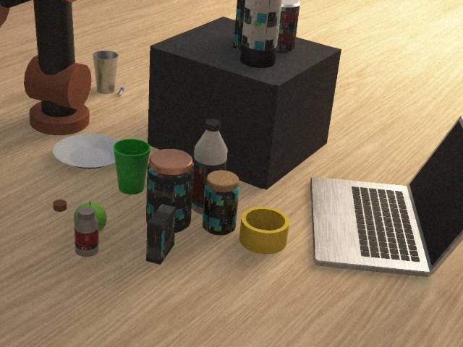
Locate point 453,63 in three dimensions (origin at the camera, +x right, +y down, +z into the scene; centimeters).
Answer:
(71.7, -35.6, 243.9)

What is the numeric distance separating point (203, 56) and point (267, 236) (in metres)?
0.450

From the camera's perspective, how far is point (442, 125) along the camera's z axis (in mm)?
2009

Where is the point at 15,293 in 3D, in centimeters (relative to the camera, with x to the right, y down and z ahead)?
(-36.5, 20.2, 127.7)

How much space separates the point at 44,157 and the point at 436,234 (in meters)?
0.861

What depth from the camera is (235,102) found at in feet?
5.228

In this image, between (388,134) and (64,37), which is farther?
(388,134)

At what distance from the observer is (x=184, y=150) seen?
5.657 ft

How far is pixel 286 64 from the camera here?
163.1 cm

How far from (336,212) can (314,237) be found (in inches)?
4.36

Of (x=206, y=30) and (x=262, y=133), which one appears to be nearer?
(x=262, y=133)

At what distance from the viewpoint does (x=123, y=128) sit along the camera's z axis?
6.068 feet

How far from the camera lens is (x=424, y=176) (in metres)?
1.616

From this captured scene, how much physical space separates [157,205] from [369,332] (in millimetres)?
458

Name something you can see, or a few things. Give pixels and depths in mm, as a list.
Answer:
- box (160, 233): 1344 mm
- plate (86, 150): 1727 mm

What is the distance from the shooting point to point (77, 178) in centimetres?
162.2

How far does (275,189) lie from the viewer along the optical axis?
1646 mm
